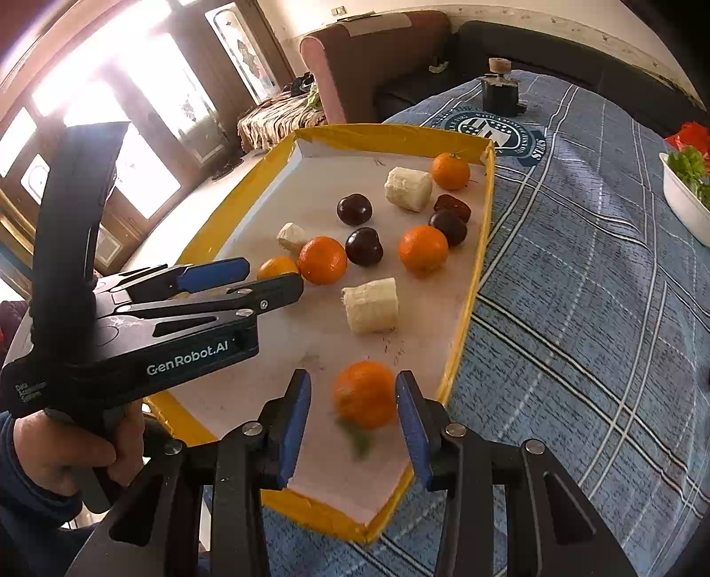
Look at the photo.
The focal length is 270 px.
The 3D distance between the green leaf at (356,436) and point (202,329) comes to eleven centimetres.
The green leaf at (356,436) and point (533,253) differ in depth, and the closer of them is the green leaf at (356,436).
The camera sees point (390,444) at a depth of fourteen centimetres.
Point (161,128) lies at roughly one hundred seventy-seven centimetres from the camera.
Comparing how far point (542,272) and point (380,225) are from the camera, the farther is point (380,225).
